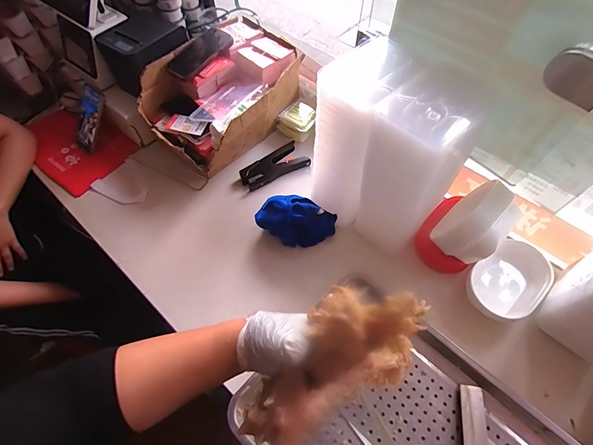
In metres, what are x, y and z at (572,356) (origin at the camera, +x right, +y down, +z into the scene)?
(0.495, 0.240, 0.588)

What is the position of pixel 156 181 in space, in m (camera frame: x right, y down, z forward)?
(-0.346, -0.101, 0.813)

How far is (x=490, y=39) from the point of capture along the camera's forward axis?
19.65 inches

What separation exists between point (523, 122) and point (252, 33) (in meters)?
0.640

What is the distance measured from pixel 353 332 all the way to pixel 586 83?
16.17 inches

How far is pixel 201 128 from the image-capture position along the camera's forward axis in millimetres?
766

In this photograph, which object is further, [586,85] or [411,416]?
[411,416]

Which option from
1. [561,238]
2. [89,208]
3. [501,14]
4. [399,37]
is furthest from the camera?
[89,208]

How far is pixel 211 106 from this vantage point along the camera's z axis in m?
0.753

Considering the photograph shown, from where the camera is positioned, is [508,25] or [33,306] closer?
[508,25]

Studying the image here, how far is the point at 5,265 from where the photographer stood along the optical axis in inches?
32.04

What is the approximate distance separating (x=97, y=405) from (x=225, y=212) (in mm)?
494

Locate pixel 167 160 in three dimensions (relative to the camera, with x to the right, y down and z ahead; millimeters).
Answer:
(-330, -157, 836)

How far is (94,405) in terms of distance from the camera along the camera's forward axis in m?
0.329

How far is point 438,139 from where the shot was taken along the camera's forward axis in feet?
1.418

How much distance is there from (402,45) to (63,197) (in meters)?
0.811

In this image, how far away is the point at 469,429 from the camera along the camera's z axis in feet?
1.664

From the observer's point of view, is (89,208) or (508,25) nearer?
(508,25)

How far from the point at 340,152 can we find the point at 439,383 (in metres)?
0.429

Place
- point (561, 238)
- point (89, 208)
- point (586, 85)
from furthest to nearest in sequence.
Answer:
point (89, 208) > point (561, 238) > point (586, 85)

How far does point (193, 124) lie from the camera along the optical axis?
765 mm

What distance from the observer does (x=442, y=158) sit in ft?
1.463

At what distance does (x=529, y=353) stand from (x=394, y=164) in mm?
436
